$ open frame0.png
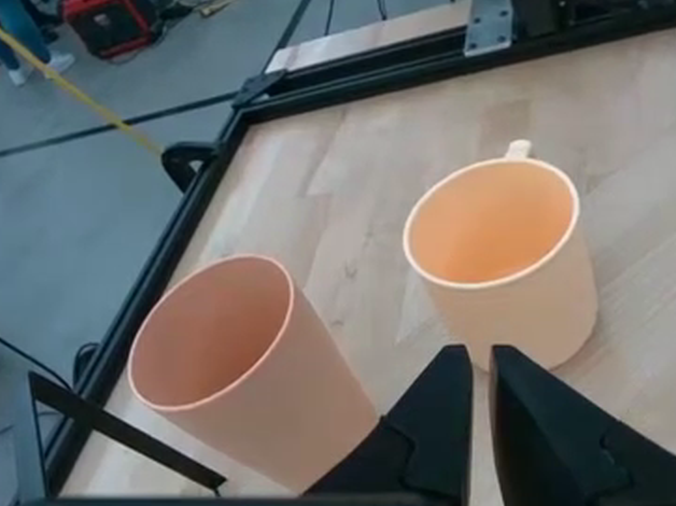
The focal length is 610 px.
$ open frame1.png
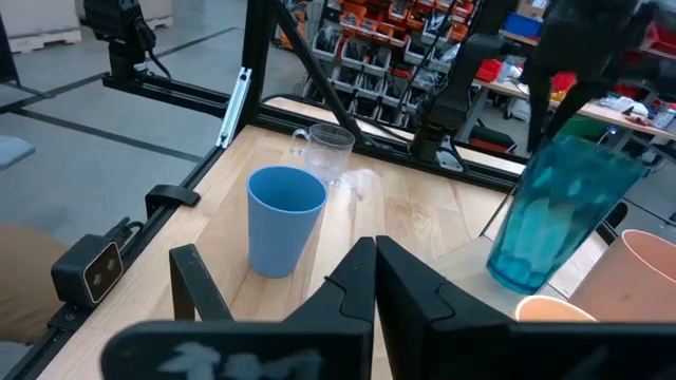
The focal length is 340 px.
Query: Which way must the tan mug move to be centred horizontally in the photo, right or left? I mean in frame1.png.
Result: left
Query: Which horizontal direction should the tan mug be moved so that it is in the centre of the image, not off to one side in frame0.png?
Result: left
